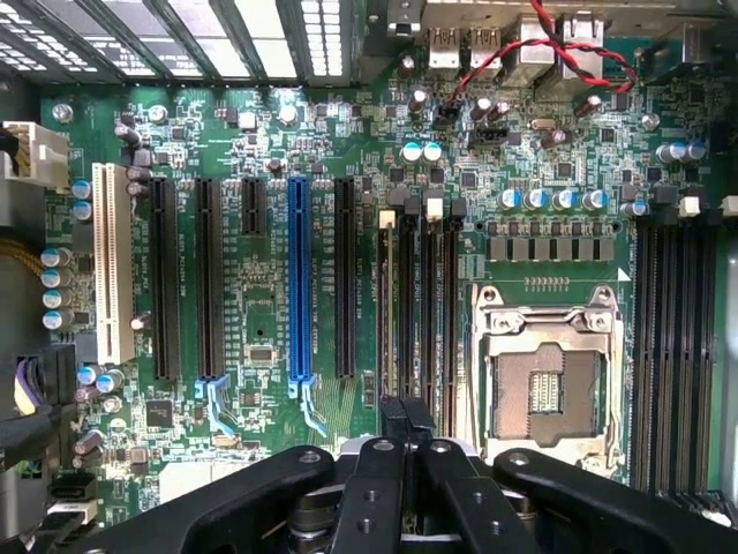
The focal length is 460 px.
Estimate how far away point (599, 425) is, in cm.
22.0
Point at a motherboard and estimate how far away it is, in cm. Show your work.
Position in the image: (283, 259)
Edges: (47, 304), (636, 257)
Span in pixels = √((636 − 47)² + (304 − 257)²) = 591 px
Real span ≈ 27.1 cm
Depth = focal length × real span ÷ span in pixels = 460 × 27.1 ÷ 591 = 21.1 cm
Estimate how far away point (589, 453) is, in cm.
21.8
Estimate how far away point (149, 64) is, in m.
0.184
